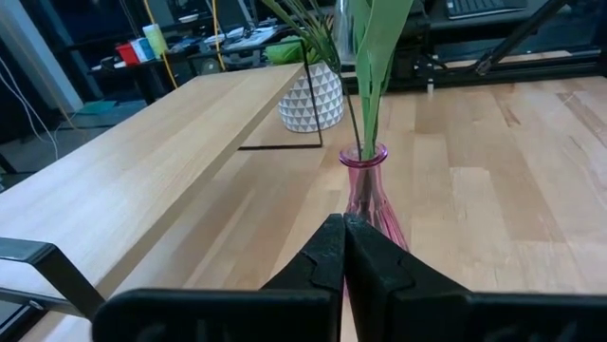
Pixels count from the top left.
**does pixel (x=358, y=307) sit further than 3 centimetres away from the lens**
Yep.

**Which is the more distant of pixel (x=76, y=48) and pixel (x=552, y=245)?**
Pixel (x=76, y=48).

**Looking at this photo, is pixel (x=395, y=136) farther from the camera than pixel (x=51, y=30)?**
Nope.

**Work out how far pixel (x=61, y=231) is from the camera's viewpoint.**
21.2 centimetres.

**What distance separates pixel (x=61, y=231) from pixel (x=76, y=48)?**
431.8 centimetres.

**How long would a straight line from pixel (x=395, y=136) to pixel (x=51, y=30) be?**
439.1 centimetres.

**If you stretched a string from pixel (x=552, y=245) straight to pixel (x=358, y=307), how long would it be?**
31.7 centimetres.

